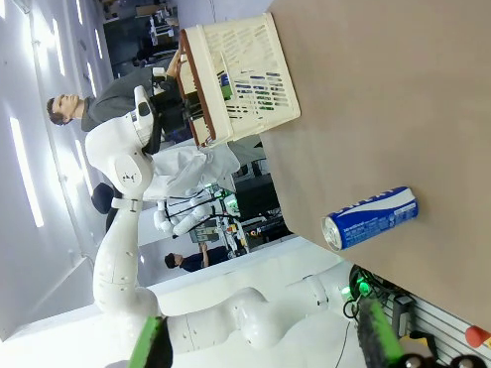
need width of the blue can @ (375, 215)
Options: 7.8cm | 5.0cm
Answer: 5.0cm
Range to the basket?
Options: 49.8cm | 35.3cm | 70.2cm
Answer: 70.2cm
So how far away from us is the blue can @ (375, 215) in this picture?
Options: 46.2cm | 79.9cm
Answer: 46.2cm
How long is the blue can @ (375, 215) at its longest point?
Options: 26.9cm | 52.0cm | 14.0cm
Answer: 14.0cm
